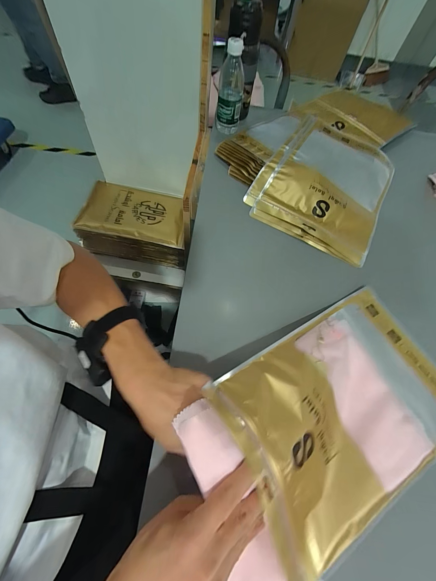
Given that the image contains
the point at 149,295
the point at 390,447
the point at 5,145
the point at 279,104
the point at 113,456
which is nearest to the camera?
the point at 390,447

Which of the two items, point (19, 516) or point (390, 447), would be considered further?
point (390, 447)

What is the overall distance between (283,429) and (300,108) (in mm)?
843

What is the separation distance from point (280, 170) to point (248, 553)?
618 mm

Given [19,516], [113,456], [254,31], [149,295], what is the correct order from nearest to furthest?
[19,516] → [113,456] → [254,31] → [149,295]

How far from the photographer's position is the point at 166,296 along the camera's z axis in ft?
3.722

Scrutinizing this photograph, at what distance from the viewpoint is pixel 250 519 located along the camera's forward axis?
0.764ft

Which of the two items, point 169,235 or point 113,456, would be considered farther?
point 169,235

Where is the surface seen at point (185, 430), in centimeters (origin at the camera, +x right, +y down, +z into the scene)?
(-3.5, 14.9, 25.8)

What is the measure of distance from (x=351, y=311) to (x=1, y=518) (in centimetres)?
53.1

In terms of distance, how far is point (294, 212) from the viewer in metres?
0.496

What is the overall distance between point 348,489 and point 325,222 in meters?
0.436

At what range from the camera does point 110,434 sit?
385mm

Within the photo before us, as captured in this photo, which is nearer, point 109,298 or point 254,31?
point 109,298

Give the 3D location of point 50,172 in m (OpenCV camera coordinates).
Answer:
(-1.053, -0.742, 1.524)

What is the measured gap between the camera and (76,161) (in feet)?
4.877

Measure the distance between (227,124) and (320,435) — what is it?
0.694 m

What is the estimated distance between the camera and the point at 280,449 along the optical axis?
0.857 ft

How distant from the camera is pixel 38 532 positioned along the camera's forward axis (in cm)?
29.9

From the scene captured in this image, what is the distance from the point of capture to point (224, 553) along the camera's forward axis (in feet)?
0.690

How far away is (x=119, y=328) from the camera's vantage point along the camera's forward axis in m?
0.301

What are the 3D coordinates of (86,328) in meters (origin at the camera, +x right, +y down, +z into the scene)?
(-0.163, 0.047, 0.301)

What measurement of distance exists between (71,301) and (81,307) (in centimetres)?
1.6
